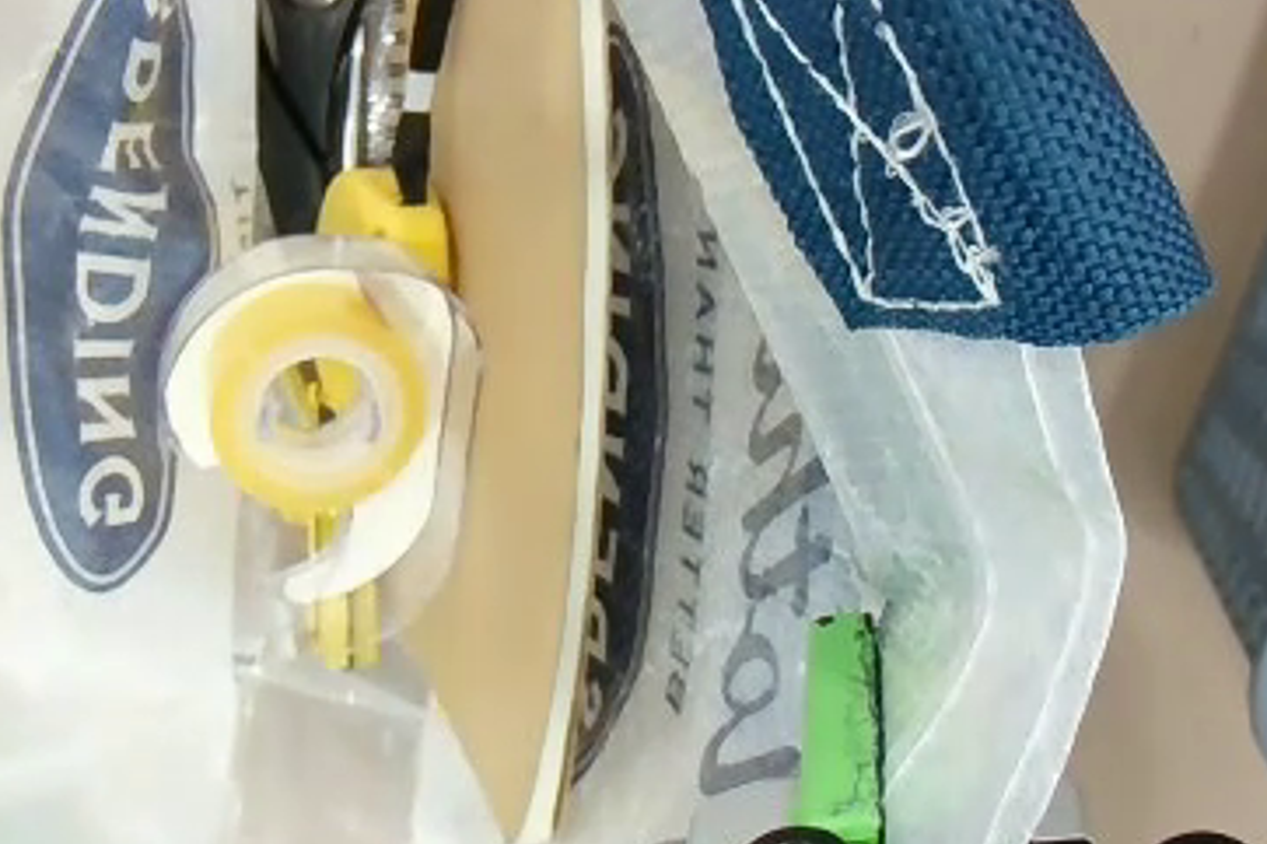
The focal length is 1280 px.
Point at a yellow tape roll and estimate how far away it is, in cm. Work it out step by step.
Location: (299, 467)
Opposite edges: (230, 320), (391, 481)
Apparent size = sqrt((391 - 230)**2 + (481 - 320)**2) = 228 px
Physical size ~ 3.8 cm
Depth = focal length * physical size / apparent size = 1280 * 3.8 / 228 = 21.3 cm
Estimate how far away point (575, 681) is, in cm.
17.5
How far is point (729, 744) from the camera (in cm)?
15.2
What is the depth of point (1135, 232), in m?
0.091
